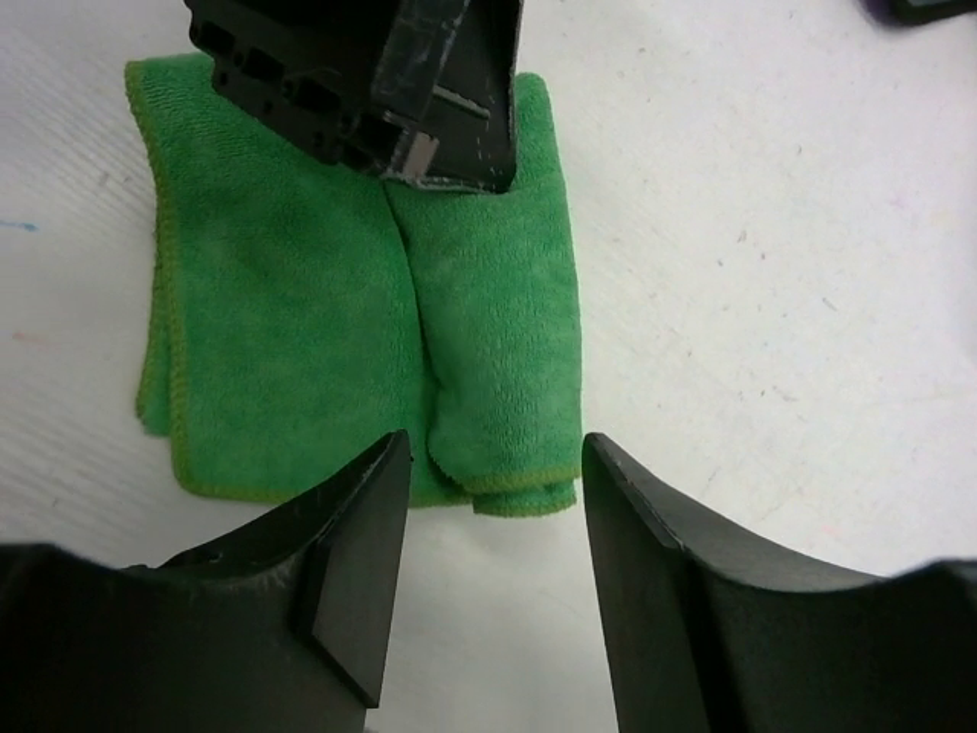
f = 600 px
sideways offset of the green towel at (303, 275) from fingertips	6.4 centimeters to the left
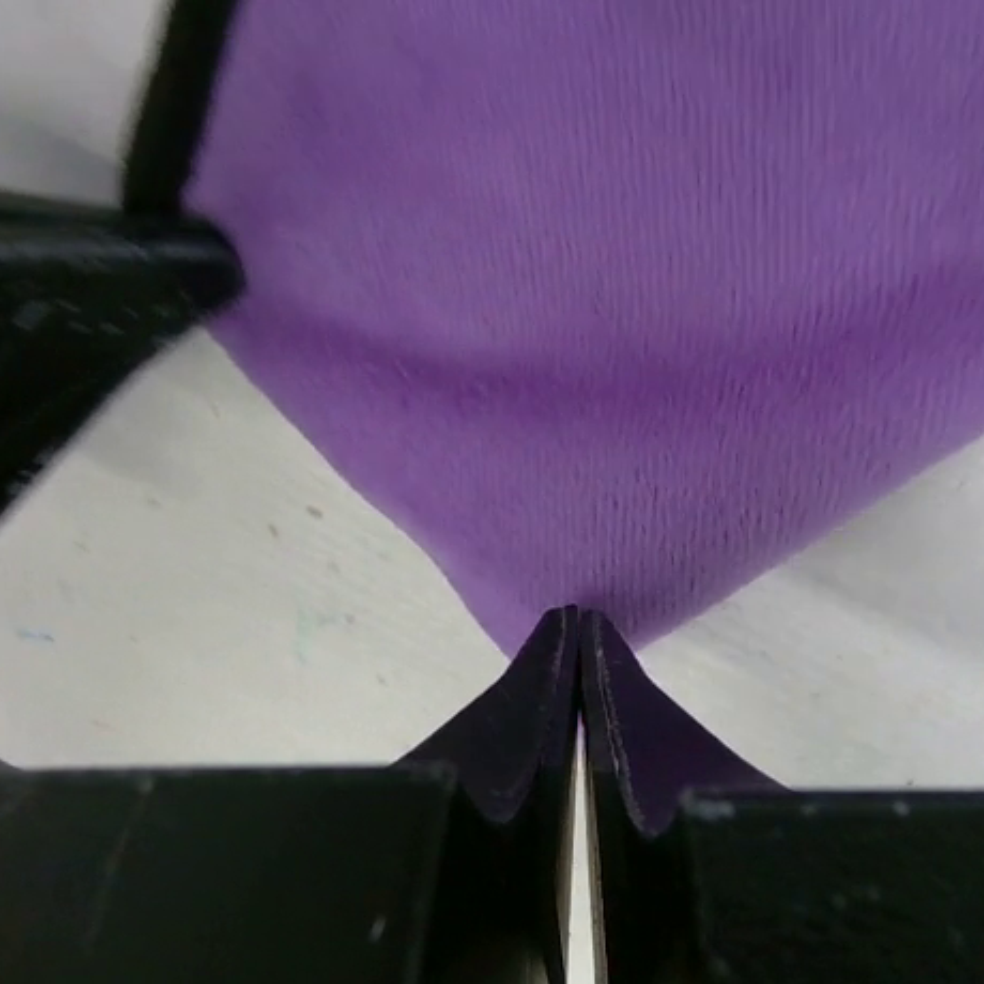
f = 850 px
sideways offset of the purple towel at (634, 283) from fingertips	1.0 centimeters to the right
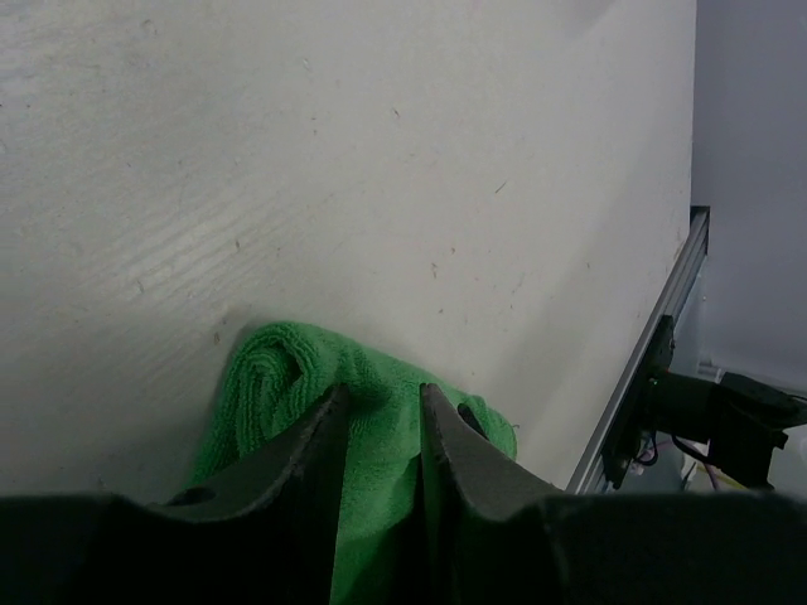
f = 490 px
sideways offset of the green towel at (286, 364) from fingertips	2.9 centimeters to the left
